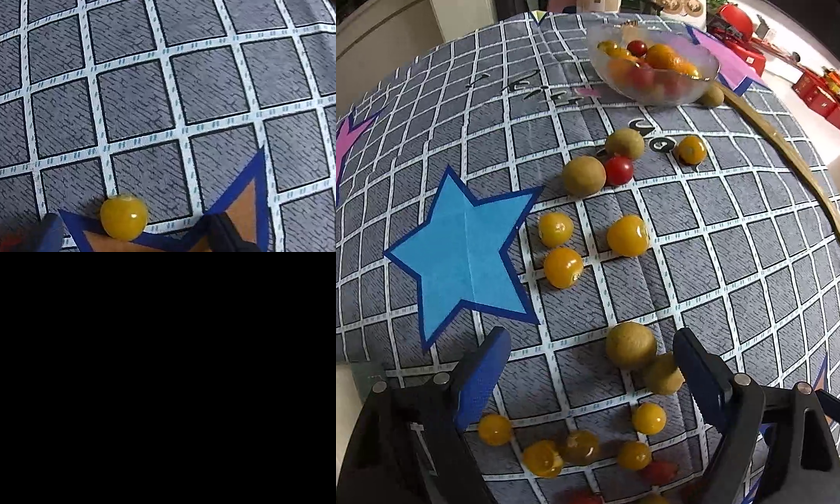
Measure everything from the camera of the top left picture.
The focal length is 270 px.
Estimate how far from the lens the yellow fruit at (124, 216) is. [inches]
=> Around 4.5 in
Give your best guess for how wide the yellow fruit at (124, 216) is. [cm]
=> Around 2.2 cm
